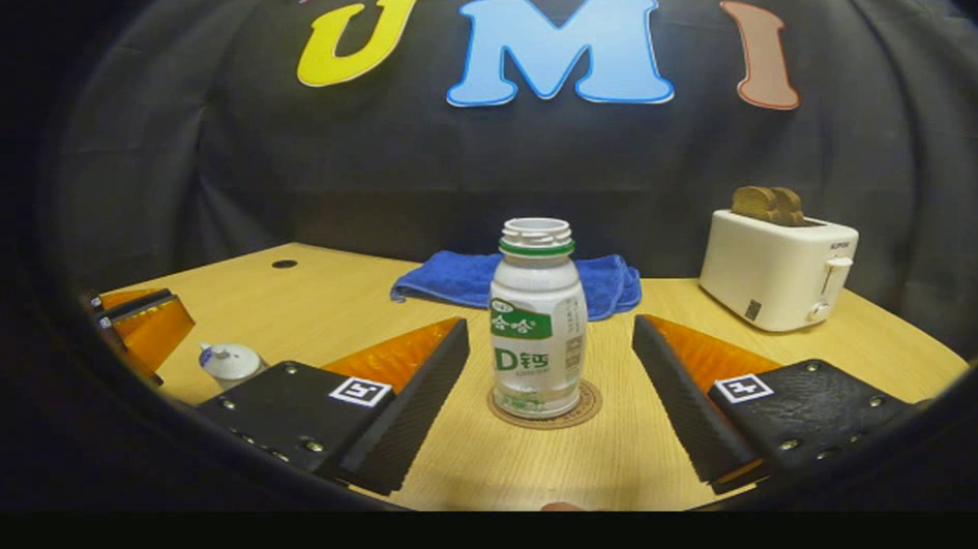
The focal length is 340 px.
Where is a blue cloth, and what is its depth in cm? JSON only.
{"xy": [451, 279], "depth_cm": 43.1}
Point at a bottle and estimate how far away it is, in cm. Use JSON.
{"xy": [534, 305], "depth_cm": 18.2}
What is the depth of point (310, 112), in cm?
60.0
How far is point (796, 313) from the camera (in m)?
0.29
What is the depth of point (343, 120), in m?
0.59
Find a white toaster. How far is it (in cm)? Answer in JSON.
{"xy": [774, 266], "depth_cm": 30.4}
